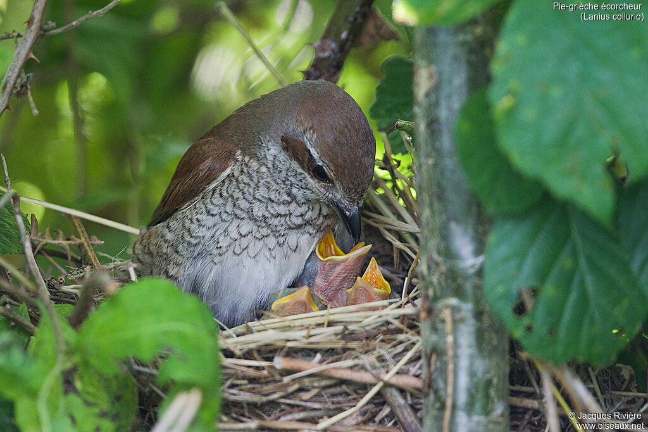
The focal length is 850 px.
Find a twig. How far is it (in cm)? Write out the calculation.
Position in the image: (349, 374)
Edges: (274, 362), (422, 385)
Size in the image = sqrt((422 - 274)^2 + (385 - 362)^2) = 150 px
Physical size: about 3.9 cm
Depth = focal length * physical size / size in the image = 850 * 3.9 / 150 = 22.1 cm
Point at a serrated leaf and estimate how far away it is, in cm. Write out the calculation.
Position in the image: (157, 334)
Edges: (99, 306), (218, 369)
Size in the image = sqrt((218 - 99)^2 + (369 - 306)^2) = 135 px
Physical size: about 2.8 cm
Depth = focal length * physical size / size in the image = 850 * 2.8 / 135 = 17.6 cm
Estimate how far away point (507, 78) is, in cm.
16.3
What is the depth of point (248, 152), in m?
0.309
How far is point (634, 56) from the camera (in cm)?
16.5
